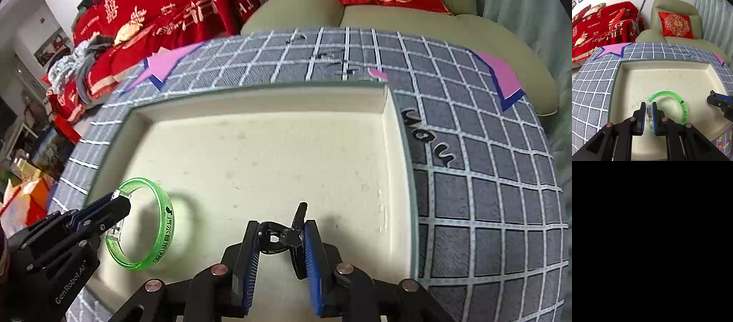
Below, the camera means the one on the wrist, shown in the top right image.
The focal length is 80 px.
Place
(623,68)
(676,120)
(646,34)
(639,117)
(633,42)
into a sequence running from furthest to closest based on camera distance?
1. (646,34)
2. (633,42)
3. (623,68)
4. (676,120)
5. (639,117)

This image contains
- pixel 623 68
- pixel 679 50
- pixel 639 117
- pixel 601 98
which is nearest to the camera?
pixel 639 117

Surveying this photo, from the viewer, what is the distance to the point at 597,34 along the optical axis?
0.816 metres

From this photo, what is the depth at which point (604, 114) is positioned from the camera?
0.423 ft

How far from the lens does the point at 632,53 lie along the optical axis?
0.893ft

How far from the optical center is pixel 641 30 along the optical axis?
1.048m

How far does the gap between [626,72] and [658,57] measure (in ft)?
0.395

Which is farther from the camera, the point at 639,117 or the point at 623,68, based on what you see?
the point at 623,68

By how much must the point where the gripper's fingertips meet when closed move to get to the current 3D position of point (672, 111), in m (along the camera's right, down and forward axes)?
(0.047, 0.020, 0.013)

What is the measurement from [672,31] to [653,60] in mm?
742

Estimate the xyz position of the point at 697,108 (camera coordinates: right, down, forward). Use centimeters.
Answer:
(10.2, 6.2, 14.5)

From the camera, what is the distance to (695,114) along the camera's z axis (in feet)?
0.447

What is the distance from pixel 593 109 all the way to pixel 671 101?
0.600ft

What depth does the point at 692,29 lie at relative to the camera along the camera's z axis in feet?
2.480

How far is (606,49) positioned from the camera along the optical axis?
303mm

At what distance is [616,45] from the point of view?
326 mm

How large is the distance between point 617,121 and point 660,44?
1.088 ft

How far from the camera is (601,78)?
0.625 ft

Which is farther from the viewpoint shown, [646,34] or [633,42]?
[646,34]

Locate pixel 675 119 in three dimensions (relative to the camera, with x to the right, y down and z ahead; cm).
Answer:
(4.7, 7.5, 13.1)

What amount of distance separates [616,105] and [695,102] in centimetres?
17.4

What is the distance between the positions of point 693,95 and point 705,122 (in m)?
0.075

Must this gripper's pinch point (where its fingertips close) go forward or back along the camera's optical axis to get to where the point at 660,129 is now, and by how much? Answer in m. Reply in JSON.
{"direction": "back", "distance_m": 0.063}

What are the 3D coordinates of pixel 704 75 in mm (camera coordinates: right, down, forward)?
(178, -21, 217)

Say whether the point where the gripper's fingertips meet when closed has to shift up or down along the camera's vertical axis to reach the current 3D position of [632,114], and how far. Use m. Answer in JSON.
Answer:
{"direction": "down", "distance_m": 0.023}

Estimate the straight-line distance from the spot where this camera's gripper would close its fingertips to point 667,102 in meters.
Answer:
0.047

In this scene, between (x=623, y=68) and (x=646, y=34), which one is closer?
(x=623, y=68)
